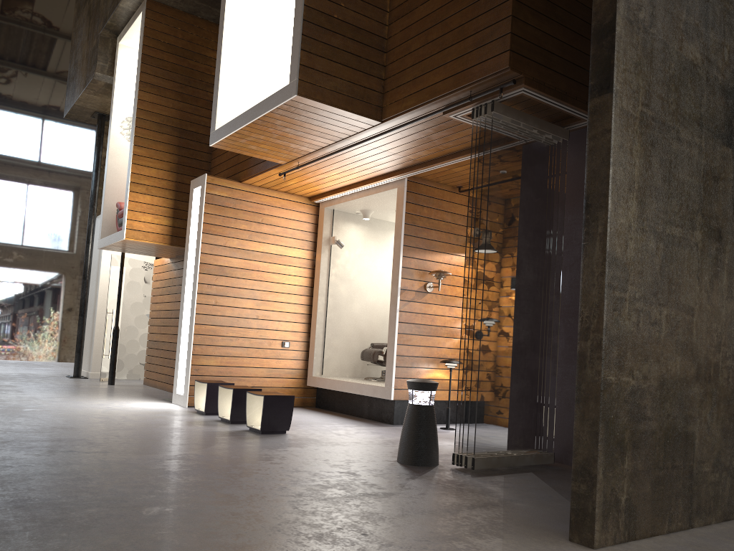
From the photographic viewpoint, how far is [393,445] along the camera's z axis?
241 inches

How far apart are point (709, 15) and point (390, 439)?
452cm

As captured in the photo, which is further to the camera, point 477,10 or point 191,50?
point 191,50

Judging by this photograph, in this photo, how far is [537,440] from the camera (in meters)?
5.41

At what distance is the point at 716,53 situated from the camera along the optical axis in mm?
3924

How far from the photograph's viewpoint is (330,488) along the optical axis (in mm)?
4119

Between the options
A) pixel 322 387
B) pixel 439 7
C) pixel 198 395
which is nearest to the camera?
pixel 439 7

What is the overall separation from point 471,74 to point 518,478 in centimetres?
319

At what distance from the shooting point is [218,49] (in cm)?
716

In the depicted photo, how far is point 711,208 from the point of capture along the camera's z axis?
12.7ft

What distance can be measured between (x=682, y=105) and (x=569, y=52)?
1747 millimetres

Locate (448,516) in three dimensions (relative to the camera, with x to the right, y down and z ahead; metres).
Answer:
(0.46, 1.19, 3.61)

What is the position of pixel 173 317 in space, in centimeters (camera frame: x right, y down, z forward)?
(-319, 17, 1046)

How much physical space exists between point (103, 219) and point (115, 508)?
7839 millimetres

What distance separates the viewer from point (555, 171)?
560 cm

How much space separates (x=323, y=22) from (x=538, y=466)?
14.3ft

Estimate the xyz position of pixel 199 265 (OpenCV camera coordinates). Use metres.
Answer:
(-2.20, -0.54, 8.35)

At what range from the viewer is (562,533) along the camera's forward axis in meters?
3.41

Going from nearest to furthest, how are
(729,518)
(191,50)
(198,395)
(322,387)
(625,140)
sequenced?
(625,140), (729,518), (198,395), (322,387), (191,50)

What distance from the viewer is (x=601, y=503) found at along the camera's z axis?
3179 millimetres

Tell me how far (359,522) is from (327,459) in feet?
5.97

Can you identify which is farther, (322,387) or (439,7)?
(322,387)

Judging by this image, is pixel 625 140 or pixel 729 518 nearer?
pixel 625 140
